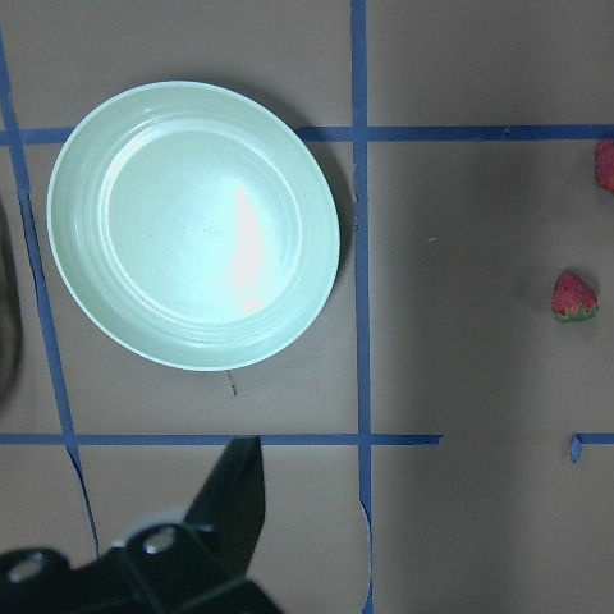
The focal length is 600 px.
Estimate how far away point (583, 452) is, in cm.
48.1
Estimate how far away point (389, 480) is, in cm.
49.0
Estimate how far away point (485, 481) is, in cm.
49.0
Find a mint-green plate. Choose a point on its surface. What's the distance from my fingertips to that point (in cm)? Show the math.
Where the fingertips would meet: at (440, 450), depth ≈ 15.9 cm
Mint-green plate: at (192, 225), depth ≈ 42.1 cm
Forward = object depth - fingertip depth = 42.1 - 15.9 = 26.2 cm
Right of the fingertips ≈ -15.6 cm
Down from the fingertips ≈ -9.4 cm
Straight-line distance = sqrt(forward^2 + right^2 + down^2) = sqrt(26.2^2 + (-15.6)^2 + (-9.4)^2) = 31.9 cm
